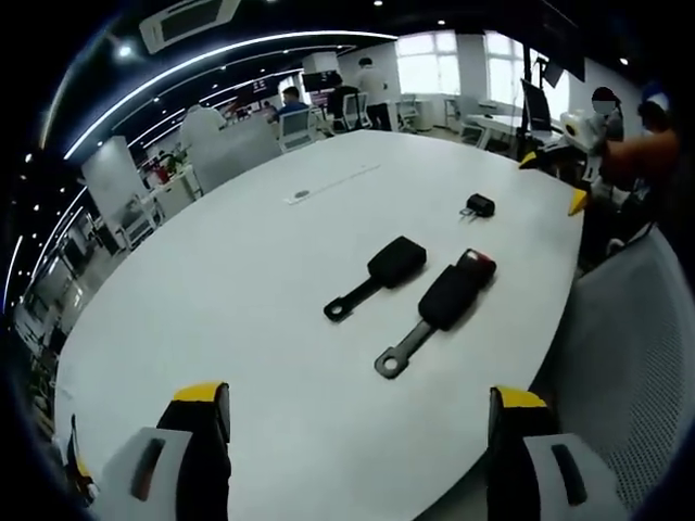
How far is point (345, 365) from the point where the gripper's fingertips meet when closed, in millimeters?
133

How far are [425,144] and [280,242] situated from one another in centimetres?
67.6

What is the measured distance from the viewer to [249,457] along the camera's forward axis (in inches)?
6.74

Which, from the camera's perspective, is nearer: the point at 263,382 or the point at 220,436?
the point at 220,436

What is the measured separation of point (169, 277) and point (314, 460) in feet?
1.651

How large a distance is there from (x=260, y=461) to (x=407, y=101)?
5024 mm

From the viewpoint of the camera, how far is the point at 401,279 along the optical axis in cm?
30.7

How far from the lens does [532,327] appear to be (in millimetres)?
226

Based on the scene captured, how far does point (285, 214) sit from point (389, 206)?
0.233 meters

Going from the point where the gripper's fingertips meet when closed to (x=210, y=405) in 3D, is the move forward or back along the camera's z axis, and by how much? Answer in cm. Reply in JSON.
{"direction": "back", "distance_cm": 4.5}

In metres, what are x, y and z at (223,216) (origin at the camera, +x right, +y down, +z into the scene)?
(-0.384, -0.171, 0.563)

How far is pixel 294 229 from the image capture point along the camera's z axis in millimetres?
440

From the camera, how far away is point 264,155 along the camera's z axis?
3.230ft

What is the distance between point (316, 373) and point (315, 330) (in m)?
0.058

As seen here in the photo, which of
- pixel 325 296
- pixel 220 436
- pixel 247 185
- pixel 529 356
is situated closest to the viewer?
pixel 220 436

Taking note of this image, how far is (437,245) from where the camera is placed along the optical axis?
13.80 inches

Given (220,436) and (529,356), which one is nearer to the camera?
(220,436)

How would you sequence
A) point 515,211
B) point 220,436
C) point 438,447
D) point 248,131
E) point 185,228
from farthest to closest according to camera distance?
point 248,131
point 185,228
point 515,211
point 438,447
point 220,436

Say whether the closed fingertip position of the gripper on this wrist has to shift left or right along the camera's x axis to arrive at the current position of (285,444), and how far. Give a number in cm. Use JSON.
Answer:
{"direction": "left", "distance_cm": 7.9}

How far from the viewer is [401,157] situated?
0.653 m

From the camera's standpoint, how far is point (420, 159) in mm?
629

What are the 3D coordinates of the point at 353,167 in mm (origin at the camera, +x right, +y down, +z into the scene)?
(-12, -324, 634)

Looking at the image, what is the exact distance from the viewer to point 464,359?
223 millimetres

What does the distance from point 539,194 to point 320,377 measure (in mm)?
646

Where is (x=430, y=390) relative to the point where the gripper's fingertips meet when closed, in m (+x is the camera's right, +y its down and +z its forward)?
(0.071, 0.058, 0.092)

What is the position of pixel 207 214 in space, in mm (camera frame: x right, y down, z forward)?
(-478, -198, 605)

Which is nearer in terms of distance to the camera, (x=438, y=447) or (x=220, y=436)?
(x=220, y=436)
